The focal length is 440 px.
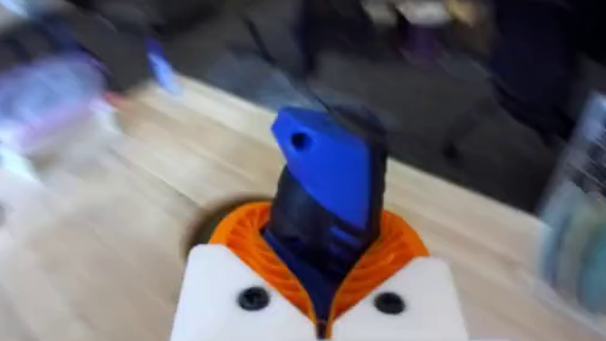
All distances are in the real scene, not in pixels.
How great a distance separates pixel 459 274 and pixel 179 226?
1.311 feet

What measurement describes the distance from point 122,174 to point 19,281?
0.758 ft

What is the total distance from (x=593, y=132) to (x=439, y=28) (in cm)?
169.9

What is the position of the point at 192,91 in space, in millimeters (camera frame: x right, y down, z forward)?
(-242, -174, 980)

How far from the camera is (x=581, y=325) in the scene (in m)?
0.476

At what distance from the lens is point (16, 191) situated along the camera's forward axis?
0.762 m

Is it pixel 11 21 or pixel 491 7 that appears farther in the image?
pixel 11 21

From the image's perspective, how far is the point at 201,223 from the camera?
1.751ft

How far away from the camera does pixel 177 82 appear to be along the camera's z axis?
40.21 inches

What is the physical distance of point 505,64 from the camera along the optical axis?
5.288ft

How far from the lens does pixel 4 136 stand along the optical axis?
764mm

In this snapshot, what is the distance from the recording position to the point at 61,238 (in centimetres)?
66.2

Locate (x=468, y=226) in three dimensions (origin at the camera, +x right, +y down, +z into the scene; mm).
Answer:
(230, 78, 607)

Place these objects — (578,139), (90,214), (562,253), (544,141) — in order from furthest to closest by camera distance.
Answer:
(544,141) > (578,139) > (90,214) > (562,253)

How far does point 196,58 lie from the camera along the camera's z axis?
3.226 meters

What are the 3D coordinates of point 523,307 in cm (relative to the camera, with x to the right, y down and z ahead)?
(25.6, 16.0, 50.1)

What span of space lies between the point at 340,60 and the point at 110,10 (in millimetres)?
2232

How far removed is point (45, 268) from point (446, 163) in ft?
5.935

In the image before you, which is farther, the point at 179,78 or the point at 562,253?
the point at 179,78

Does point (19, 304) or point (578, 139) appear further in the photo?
point (578, 139)

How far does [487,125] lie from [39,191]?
211.2 cm

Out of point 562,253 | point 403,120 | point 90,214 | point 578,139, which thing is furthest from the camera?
point 403,120

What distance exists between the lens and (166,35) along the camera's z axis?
361.4cm
